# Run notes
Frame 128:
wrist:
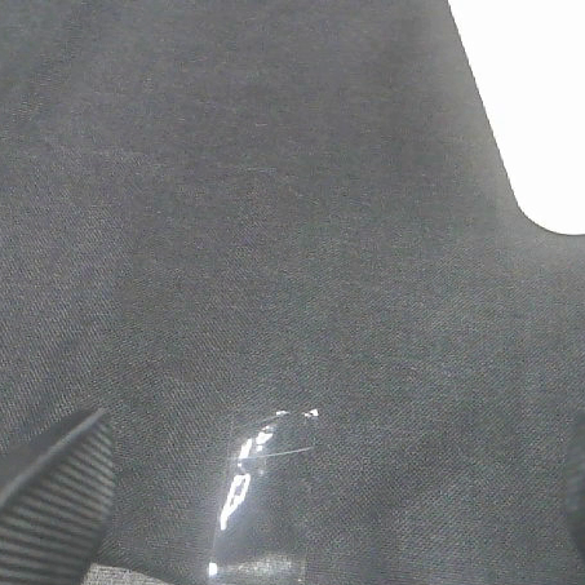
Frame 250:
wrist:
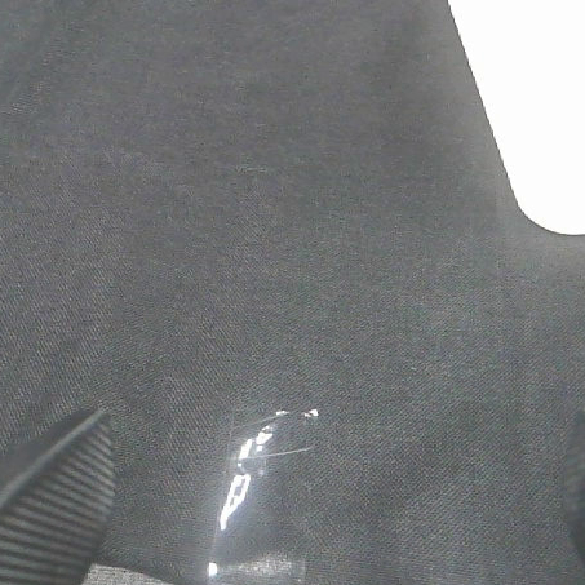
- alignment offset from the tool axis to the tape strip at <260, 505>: Left 3.6 cm / down 14.5 cm
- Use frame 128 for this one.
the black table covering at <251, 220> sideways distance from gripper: Left 5.1 cm
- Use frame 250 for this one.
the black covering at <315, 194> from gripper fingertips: 32.9 cm
